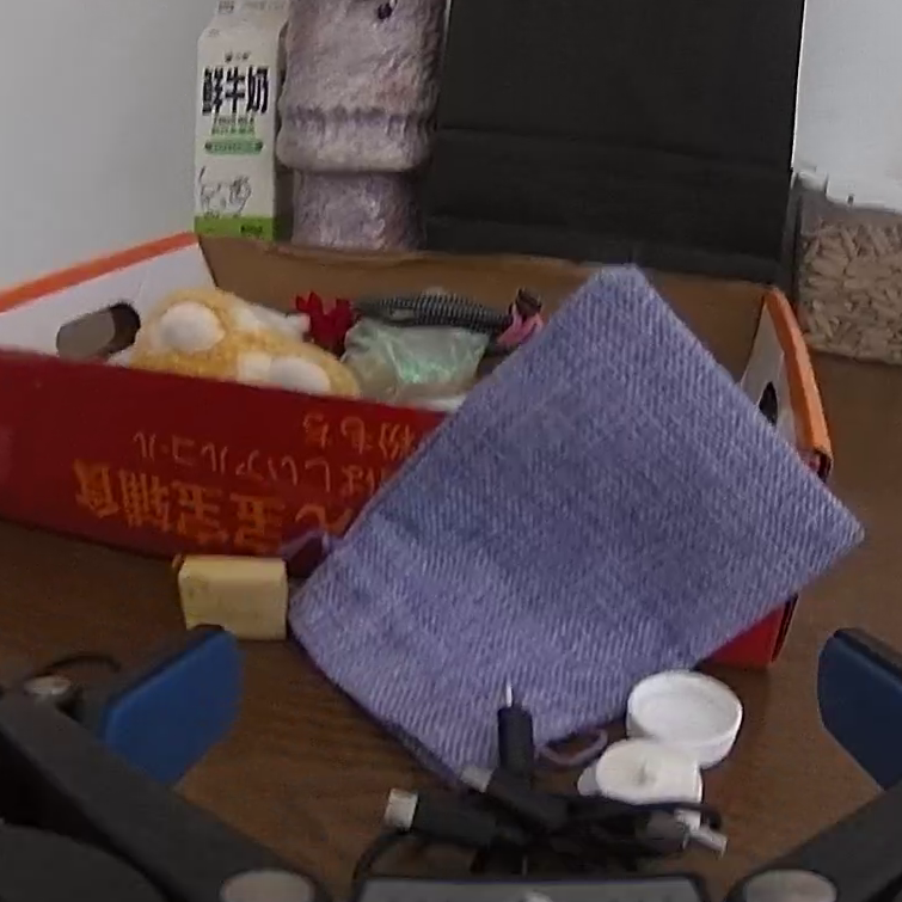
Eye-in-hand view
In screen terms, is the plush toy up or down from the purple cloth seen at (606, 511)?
Up.

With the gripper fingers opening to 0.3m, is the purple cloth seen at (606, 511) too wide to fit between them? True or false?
False.

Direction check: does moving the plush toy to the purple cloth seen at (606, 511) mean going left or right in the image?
Right.

